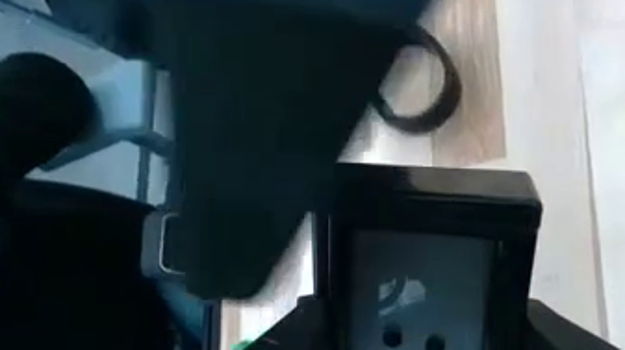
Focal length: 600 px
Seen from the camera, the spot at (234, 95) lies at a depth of 6.8 centimeters.
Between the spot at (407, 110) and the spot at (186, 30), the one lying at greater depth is the spot at (407, 110).
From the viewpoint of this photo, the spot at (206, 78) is 6.8 centimeters away.
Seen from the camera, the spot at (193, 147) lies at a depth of 7.0 centimeters.
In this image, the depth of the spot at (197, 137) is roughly 7.0 centimeters.
